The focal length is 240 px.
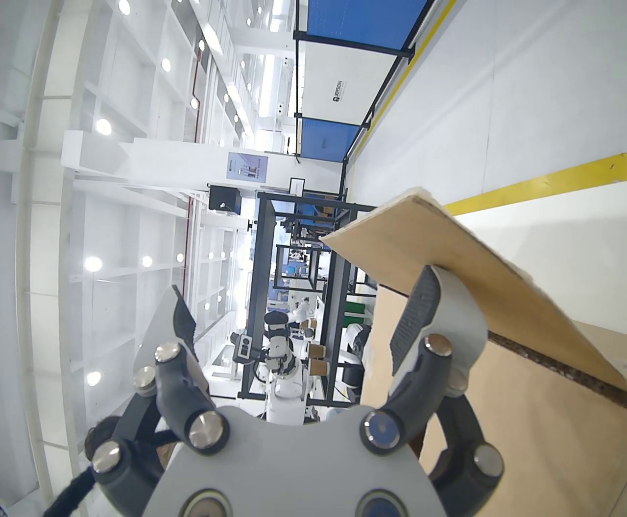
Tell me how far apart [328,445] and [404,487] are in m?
0.020

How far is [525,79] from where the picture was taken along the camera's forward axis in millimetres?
920

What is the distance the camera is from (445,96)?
5.098 ft

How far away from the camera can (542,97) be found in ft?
2.763

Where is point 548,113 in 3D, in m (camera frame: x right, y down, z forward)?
(0.966, -0.595, 0.820)

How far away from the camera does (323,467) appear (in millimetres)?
55

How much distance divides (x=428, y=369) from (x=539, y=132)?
134.0 centimetres

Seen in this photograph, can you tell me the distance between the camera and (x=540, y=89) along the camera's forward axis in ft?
2.784

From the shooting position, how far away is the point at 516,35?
946 millimetres

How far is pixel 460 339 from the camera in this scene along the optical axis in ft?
0.235

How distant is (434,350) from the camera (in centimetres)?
6.8

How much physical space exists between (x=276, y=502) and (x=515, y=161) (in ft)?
4.645

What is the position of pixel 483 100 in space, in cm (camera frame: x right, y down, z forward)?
(97.9, -88.8, 118.2)

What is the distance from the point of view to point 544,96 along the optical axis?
2.723ft

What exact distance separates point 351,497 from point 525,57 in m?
1.632

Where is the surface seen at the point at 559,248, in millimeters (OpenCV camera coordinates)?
(291, -18, 248)
